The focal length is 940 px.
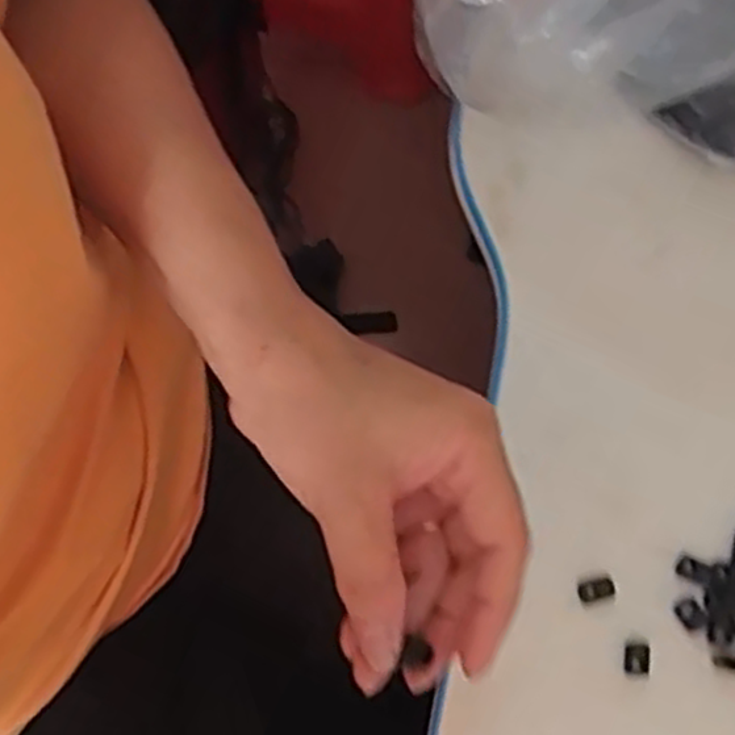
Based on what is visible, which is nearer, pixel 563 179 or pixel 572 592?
pixel 572 592

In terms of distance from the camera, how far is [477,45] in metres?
0.423

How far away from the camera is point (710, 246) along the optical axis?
475mm

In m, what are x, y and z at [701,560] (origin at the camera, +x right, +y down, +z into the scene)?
(0.148, 0.086, 0.411)

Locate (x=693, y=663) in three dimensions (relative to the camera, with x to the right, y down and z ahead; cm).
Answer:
(14.2, 12.8, 40.0)

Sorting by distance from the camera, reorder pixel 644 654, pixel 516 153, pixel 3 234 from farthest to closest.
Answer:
pixel 516 153, pixel 644 654, pixel 3 234

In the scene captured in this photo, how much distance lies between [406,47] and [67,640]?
0.844m

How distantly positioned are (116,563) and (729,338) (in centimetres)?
31.2

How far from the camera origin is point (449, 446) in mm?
300

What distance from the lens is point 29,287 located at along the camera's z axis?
30.0cm

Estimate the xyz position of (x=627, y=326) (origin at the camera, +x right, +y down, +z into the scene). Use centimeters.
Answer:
(13.1, -2.0, 47.3)

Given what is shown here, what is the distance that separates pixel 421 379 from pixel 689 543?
0.586 feet

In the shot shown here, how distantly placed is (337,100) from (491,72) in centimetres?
79.1

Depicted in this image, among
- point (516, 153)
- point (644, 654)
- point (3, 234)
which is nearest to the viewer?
point (3, 234)

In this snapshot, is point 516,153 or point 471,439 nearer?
point 471,439

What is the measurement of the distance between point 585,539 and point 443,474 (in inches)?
5.56

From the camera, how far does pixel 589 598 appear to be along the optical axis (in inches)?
16.03

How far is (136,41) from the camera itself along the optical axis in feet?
1.196

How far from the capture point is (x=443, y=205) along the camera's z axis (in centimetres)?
117.4

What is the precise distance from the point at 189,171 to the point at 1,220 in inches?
2.93

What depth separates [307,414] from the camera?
0.988 ft

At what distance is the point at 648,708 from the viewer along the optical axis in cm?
39.4

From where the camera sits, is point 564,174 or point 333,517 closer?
point 333,517
